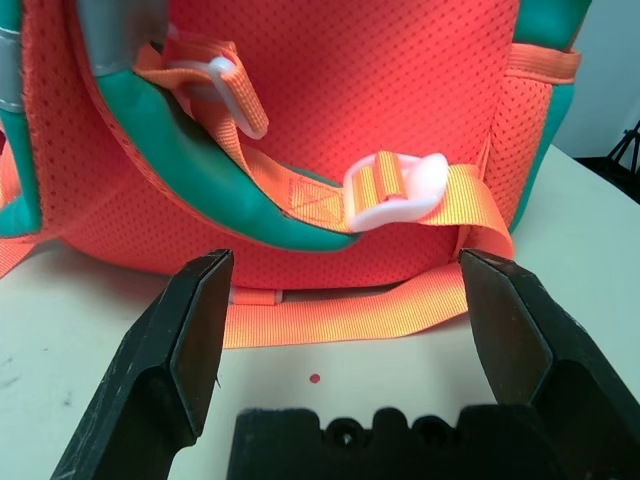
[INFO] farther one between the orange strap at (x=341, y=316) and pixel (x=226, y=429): the orange strap at (x=341, y=316)
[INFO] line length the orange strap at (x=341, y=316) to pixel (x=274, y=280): 1.4 inches
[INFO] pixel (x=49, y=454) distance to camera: 5.2 inches
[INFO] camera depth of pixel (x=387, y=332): 7.3 inches
